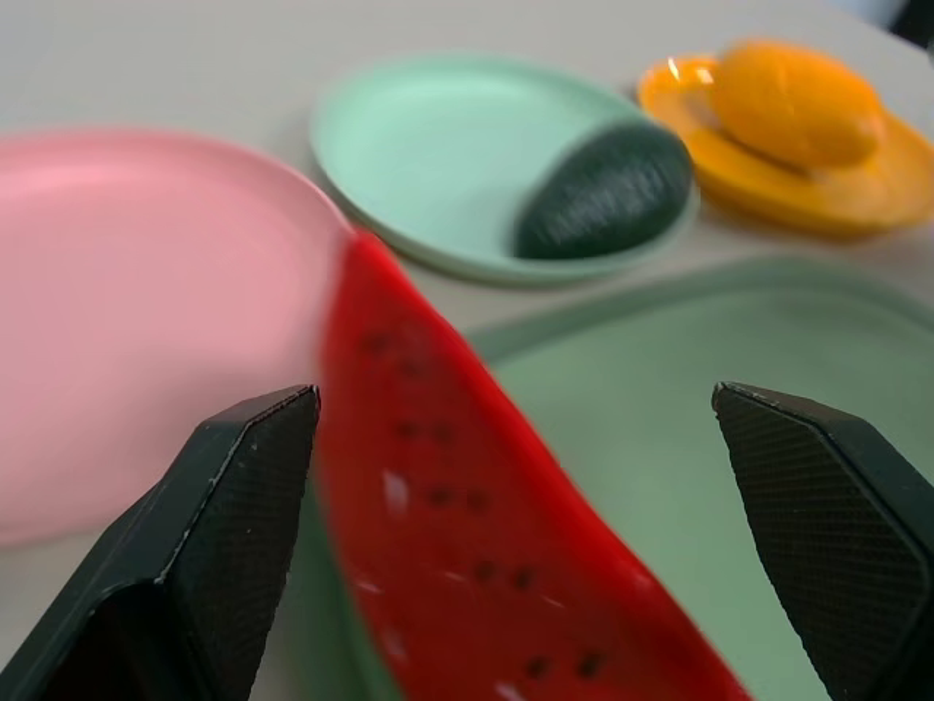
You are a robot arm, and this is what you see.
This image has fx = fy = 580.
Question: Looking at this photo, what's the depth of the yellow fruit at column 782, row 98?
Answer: 32.6 cm.

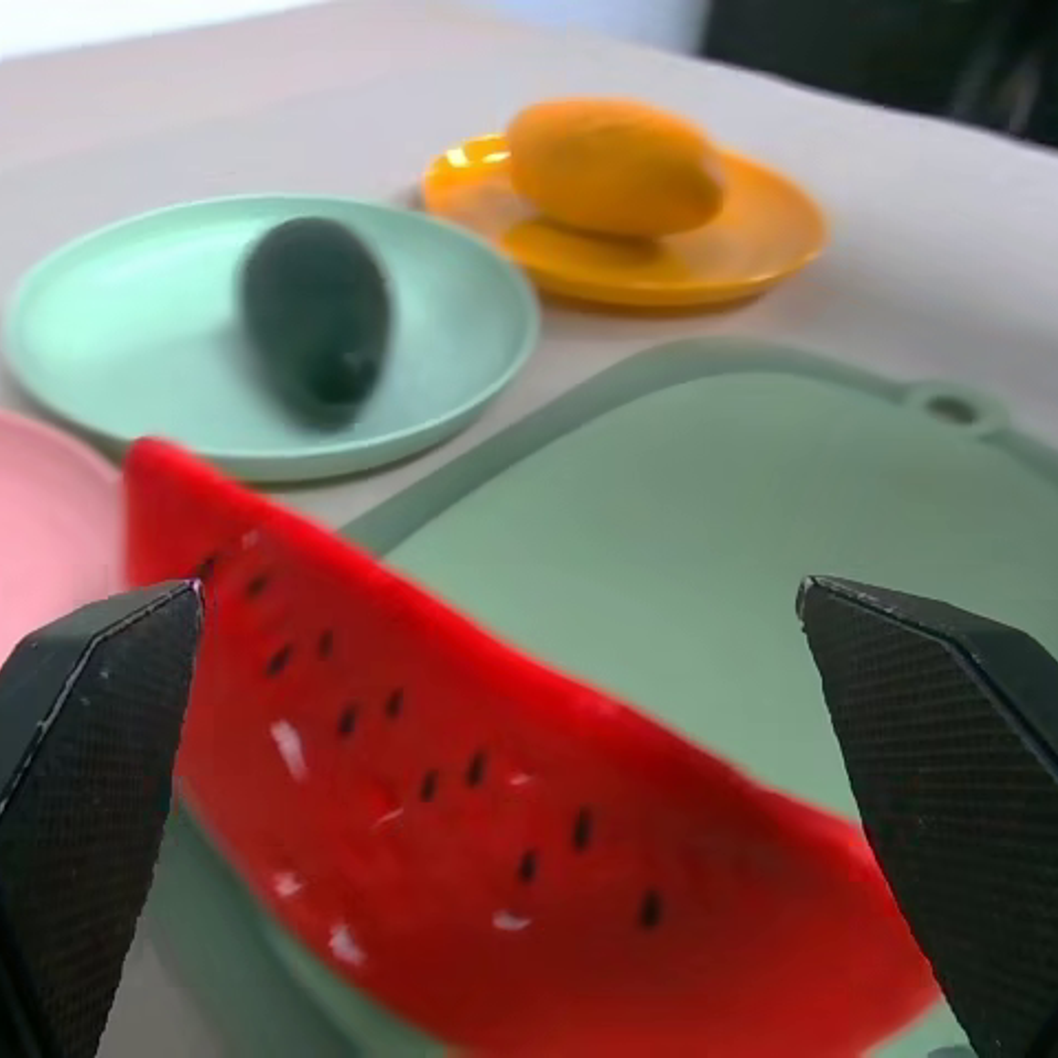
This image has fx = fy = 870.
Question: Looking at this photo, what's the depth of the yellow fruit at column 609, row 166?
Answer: 38.5 cm.

